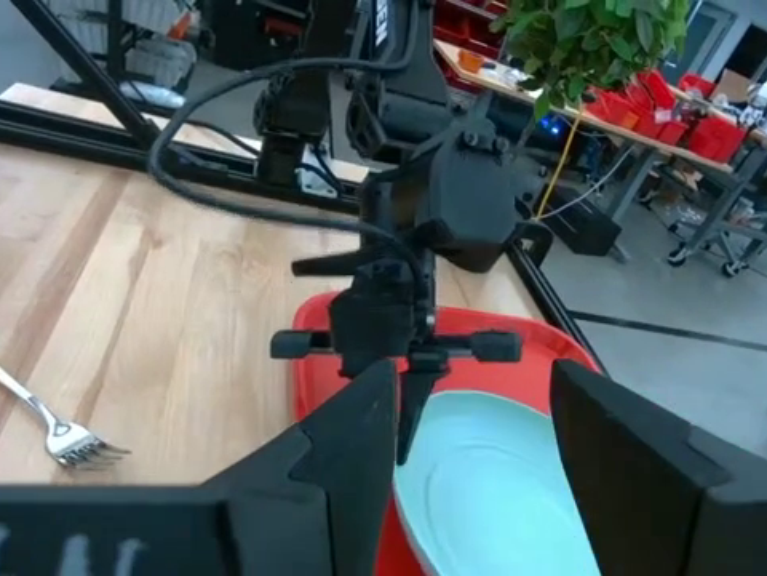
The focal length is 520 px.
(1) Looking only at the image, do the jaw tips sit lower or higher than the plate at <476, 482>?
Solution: Higher.
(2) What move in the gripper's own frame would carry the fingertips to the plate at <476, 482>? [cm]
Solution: 3.3 cm right; 23.9 cm down; 24.4 cm forward.
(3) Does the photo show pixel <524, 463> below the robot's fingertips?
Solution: Yes.
